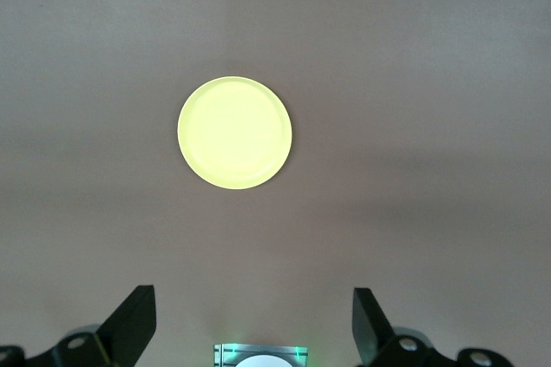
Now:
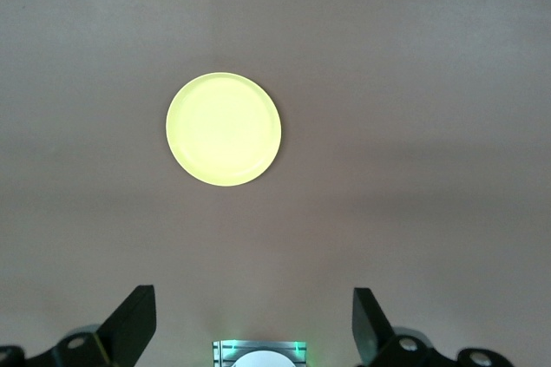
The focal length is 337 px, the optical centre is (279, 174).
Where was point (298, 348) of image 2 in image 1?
[298, 353]
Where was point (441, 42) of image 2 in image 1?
[452, 54]
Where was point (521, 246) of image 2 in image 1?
[523, 257]
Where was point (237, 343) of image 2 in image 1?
[238, 346]
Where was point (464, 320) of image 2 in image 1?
[465, 329]
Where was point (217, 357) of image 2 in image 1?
[217, 361]
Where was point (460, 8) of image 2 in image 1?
[471, 21]
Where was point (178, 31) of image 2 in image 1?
[193, 34]
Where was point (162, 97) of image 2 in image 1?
[175, 99]
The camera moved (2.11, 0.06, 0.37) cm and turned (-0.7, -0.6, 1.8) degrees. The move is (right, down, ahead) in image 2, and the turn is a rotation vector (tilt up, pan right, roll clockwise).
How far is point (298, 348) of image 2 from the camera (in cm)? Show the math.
Same point in image 1: (298, 353)
Lens distortion: small
With the camera's turn undone = (298, 353) rotated by (0.7, 0.6, -1.8) degrees = (307, 347)
Shift in x = 307 - 298 = 9 px, too small to triangulate
Depth by eye ~ 68.9 cm
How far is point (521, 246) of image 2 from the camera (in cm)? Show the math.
Same point in image 1: (523, 257)
Lens distortion: small
With the camera's turn undone = (523, 257) rotated by (0.7, 0.6, -1.8) degrees = (530, 245)
Shift in x = 530 - 521 = 9 px, too small to triangulate
Depth by eye ~ 62.1 cm
